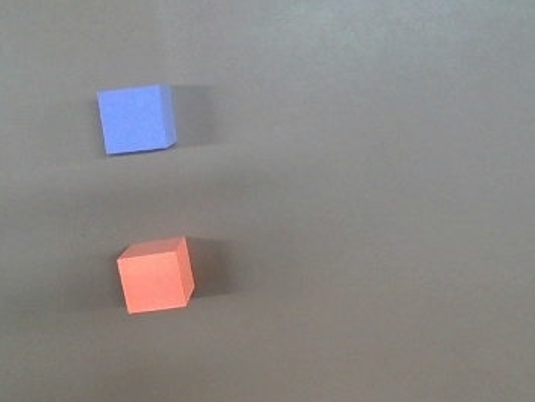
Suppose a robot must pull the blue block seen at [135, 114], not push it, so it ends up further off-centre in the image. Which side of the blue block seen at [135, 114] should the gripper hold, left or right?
left
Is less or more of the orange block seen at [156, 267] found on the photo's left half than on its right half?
more
